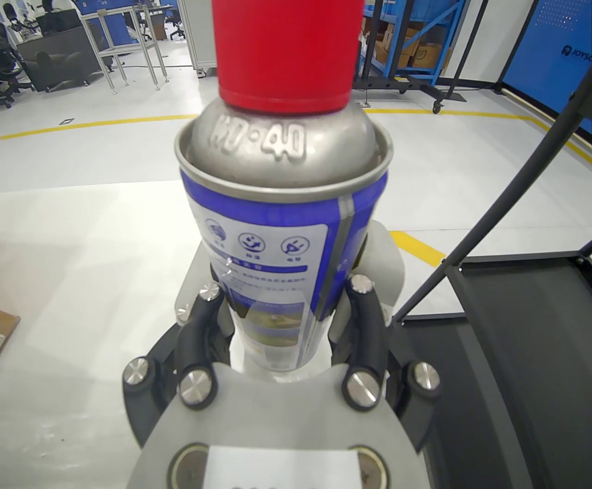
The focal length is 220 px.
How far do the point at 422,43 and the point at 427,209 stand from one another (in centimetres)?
260.0

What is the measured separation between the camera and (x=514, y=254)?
45.0cm

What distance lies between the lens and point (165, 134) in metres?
1.821

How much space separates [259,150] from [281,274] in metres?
0.037

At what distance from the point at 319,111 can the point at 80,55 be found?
15.383 ft

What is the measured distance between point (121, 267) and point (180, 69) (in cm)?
406.4

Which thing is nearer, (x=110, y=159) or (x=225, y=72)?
(x=225, y=72)

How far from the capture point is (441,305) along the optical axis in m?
0.787

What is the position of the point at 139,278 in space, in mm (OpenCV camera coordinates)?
(-150, 40, 224)

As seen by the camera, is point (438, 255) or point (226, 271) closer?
point (226, 271)

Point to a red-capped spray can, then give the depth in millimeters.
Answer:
[282, 208], 53 millimeters

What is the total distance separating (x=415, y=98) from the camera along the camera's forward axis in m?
2.283

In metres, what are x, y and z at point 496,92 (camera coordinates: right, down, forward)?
(2.780, -1.921, 2.579)

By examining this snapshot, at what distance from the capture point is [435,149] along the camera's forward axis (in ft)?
5.233

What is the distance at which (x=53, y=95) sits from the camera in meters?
2.756

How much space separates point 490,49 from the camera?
2.303m

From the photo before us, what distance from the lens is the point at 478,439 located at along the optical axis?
48.0 cm

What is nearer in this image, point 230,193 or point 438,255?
point 230,193
